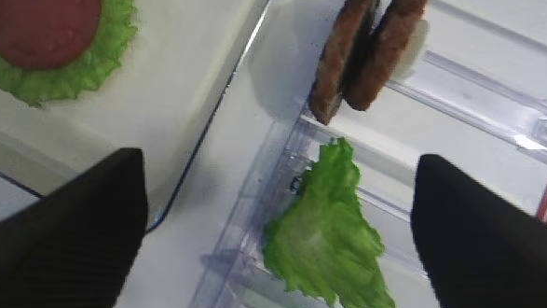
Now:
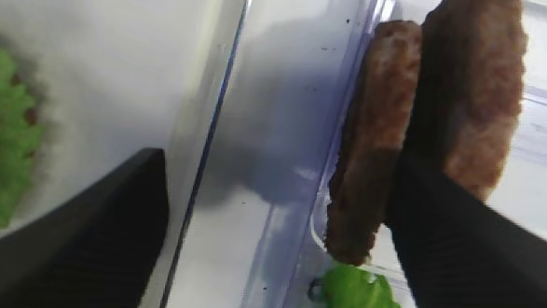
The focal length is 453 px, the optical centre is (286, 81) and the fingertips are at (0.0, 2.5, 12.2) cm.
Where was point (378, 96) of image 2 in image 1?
out of view
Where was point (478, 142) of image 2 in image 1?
[399, 23]
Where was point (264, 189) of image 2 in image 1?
[271, 107]
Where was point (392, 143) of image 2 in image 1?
[354, 22]
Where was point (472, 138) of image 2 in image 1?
[396, 21]
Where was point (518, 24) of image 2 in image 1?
out of view
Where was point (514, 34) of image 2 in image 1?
out of view
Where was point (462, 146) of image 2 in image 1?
[390, 26]
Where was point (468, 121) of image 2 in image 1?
[395, 14]
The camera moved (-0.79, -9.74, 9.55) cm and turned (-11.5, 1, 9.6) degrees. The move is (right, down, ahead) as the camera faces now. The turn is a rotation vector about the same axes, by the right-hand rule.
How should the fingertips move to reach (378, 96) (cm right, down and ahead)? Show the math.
Same point in image 1: out of view, so can't triangulate
Depth by eye ≈ 13.0 cm
Right of the camera = (x − centre x) × depth / focal length = (378 − 286) × 13.0 / 453 = 2.6 cm
Down from the camera = (y − centre y) × depth / focal length = (96 − 81) × 13.0 / 453 = 0.4 cm
From the fingertips = (right, down, depth) − fingertips = (2.6, 0.4, 13.0) − (0.0, 2.5, 12.2) = (2.6, -2.1, 0.8) cm
Between the fingers? maybe
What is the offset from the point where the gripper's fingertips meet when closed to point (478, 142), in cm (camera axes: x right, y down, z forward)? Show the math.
Same point in image 1: (399, 23)
Lens distortion: small
Without the rotation = (399, 23) rotated by (11.5, -1, -9.6) degrees = (377, -91)
Parallax in y = -91 − 142 = -233 px
Pixels from centre = -91 − 81 = -172 px
Depth = (focal length × move down − pixels from centre × move ahead) / parallax = (453 × (-9.74) − (-172) × 9.55) / (-233) = (-4412.22 − (-1642.6)) / (-233) = -2769.62 / (-233) = 11.9 cm
Right of the camera = (x − centre x) × depth / focal length = (478 − 286) × 11.9 / 453 = 5.0 cm
Down from the camera = (y − centre y) × depth / focal length = (142 − 81) × 11.9 / 453 = 1.6 cm
From the fingertips = (right, down, depth) − fingertips = (5.0, 1.6, 11.9) − (0.0, 2.5, 12.2) = (5.0, -0.9, -0.3) cm
Between the fingers? no
